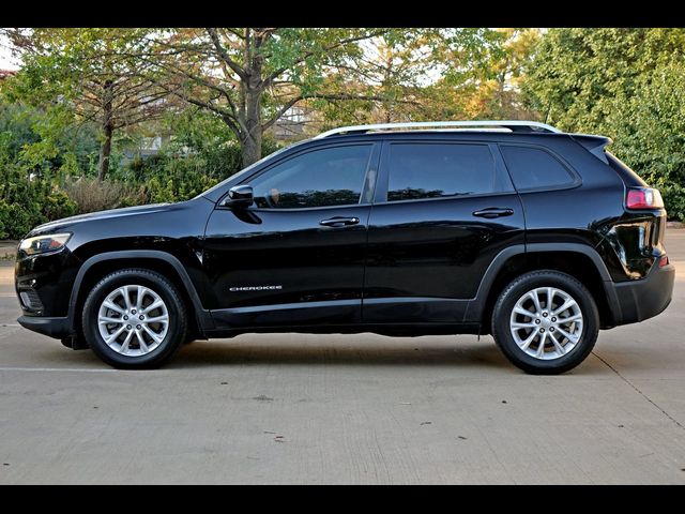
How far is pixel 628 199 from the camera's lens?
8.52 m

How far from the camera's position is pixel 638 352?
31.7 feet

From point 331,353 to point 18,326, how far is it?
3.52 metres

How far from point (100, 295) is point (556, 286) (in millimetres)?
3439

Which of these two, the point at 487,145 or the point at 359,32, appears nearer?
the point at 487,145

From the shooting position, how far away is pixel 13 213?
70.3 ft

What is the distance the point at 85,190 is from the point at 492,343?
16068 millimetres

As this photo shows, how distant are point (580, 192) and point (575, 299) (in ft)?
2.68

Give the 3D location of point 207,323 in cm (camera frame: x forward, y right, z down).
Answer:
(857, -103, 51)

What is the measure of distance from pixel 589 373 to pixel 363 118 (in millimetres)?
20513

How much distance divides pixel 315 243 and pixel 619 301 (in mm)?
2317

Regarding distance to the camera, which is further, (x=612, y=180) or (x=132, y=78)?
(x=132, y=78)

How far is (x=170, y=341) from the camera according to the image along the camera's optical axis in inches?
336

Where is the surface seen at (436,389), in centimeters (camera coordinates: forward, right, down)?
(789, 65, 92)

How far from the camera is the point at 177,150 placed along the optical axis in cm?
2909

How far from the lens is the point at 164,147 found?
29.0 meters

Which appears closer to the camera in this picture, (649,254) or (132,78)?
(649,254)

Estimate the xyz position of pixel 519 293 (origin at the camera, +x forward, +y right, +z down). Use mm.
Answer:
(8430, 1321, 275)

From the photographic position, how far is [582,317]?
8.38 m

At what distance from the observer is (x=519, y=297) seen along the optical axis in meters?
8.43

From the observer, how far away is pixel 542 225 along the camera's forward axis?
8.45 metres
